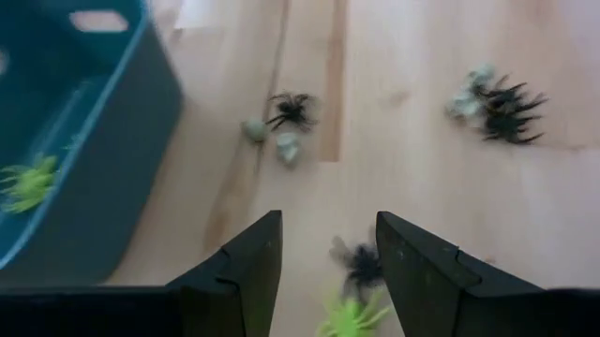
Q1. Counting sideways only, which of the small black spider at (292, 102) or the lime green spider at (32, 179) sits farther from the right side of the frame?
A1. the lime green spider

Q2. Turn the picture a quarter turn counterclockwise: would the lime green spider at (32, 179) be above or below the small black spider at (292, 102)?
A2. below

